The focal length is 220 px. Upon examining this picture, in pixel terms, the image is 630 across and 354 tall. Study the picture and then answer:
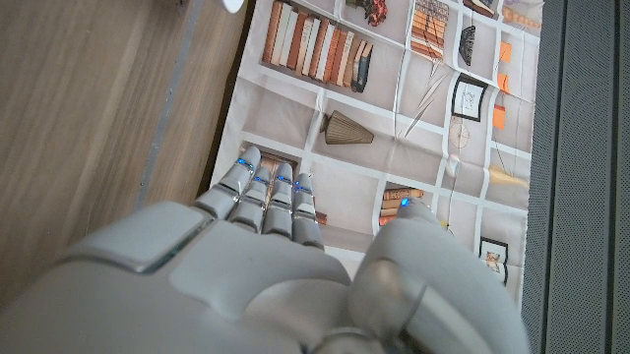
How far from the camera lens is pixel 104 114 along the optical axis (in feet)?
0.566

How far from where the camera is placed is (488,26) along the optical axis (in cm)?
64.1

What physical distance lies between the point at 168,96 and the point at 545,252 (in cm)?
160.3

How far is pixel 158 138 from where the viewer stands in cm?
25.8

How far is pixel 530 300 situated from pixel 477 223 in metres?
0.922

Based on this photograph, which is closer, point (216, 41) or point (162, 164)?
point (162, 164)

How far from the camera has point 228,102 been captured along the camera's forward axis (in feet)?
1.557

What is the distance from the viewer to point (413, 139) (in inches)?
22.02

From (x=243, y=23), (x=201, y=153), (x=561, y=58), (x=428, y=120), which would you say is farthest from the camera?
(x=561, y=58)

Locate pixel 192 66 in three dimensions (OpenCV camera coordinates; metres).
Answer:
(-0.162, -0.146, 0.298)

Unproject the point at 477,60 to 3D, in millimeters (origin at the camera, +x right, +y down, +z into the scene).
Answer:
(478, -322, 624)

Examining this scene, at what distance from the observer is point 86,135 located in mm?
161

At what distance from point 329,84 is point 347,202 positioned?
0.266 m

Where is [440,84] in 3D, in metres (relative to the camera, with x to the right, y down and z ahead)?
(0.350, -0.245, 0.589)

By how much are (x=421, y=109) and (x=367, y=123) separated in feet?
0.538

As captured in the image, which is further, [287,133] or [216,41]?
[287,133]

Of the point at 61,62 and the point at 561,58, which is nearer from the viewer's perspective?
the point at 61,62

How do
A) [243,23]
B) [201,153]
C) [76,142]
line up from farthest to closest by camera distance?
[243,23], [201,153], [76,142]

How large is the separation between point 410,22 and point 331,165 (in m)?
0.424

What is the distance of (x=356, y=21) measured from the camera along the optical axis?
54.4cm

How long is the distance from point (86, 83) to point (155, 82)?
0.082 m

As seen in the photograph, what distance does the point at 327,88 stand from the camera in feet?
1.707

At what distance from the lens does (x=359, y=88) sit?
540mm
